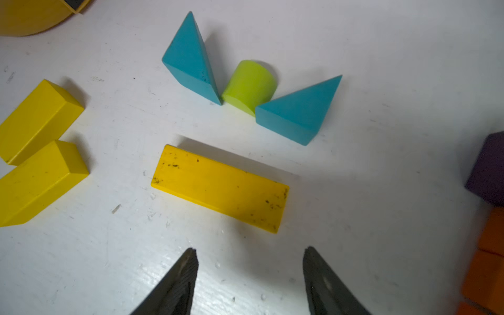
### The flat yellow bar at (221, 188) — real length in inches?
3.5 inches

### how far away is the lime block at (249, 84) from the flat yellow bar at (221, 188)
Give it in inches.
2.8 inches

